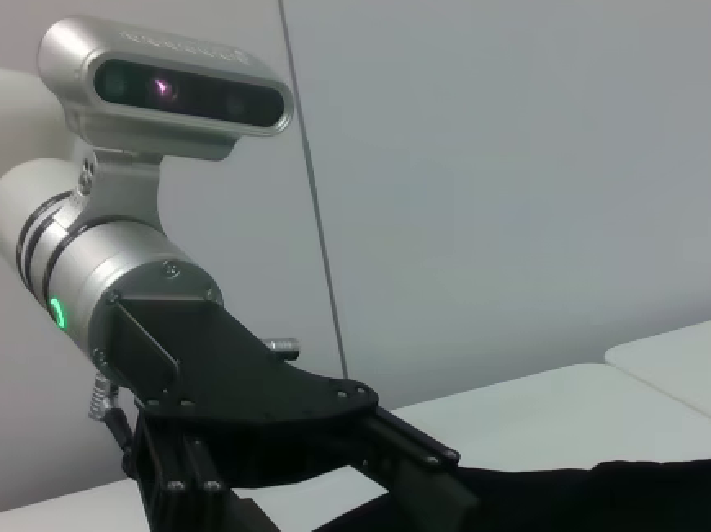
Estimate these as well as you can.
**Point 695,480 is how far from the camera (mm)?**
600 mm

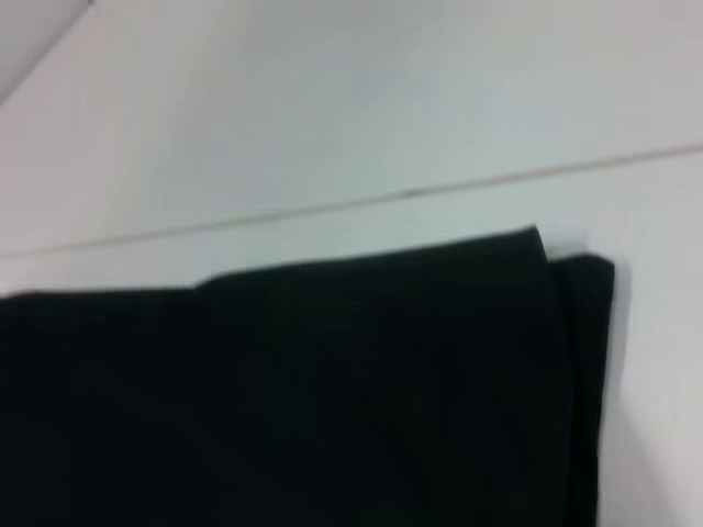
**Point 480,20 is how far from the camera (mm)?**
510 mm

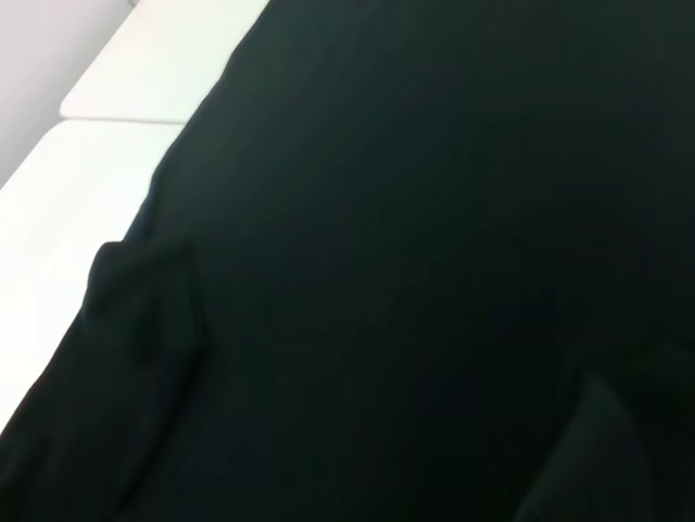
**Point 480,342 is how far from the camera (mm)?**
312 mm

